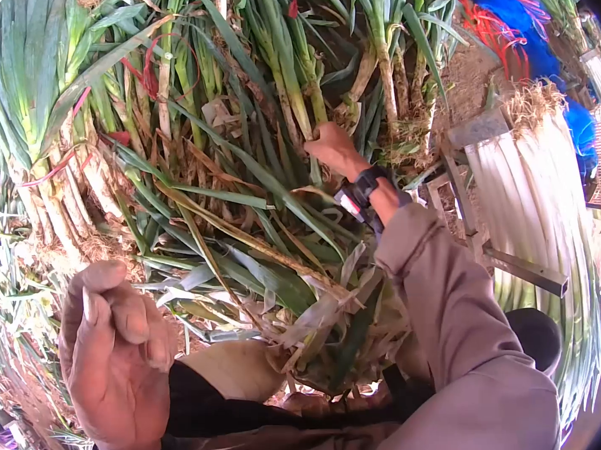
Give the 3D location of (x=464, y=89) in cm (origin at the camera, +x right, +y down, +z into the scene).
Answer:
(56.5, -43.5, 63.9)

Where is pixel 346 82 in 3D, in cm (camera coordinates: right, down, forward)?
(13.6, -37.8, 61.3)

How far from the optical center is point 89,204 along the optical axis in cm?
48.1

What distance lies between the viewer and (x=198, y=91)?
0.557m

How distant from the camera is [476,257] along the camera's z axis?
46.5 cm

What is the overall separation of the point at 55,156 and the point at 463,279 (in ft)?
2.479

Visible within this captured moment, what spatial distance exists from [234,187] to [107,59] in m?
0.448

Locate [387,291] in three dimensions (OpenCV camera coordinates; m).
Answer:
(0.174, 0.127, 0.476)

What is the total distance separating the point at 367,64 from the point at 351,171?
0.389m

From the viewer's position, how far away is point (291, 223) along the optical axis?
0.548 meters

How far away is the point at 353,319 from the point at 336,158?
0.293 metres

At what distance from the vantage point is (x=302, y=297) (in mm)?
453

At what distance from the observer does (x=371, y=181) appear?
15.39 inches

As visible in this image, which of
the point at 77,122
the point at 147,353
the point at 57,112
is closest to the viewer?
the point at 147,353

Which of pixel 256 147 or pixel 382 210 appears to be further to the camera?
pixel 256 147

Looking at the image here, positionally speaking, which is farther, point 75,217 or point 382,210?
point 75,217

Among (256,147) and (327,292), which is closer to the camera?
(327,292)

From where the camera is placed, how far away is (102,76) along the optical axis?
0.419 metres

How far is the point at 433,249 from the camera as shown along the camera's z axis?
12.02 inches

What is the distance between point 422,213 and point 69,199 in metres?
0.679

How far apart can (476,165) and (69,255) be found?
90.7 centimetres

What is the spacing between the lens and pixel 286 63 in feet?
1.746

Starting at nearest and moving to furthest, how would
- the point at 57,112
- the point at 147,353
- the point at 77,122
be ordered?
1. the point at 147,353
2. the point at 57,112
3. the point at 77,122
